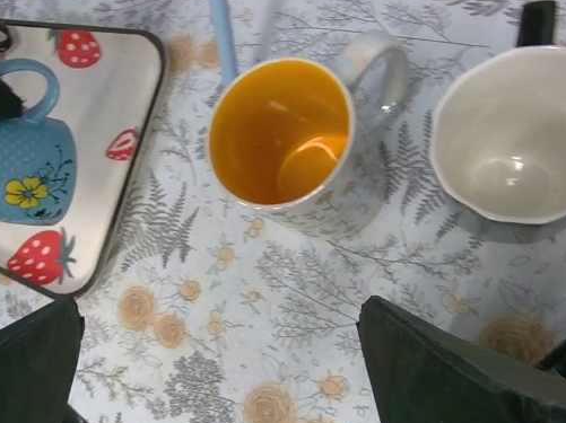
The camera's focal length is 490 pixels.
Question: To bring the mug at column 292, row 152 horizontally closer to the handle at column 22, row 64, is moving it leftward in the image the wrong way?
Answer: no

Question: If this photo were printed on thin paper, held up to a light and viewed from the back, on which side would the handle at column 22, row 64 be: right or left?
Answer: right

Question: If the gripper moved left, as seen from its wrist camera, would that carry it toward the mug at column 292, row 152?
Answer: no

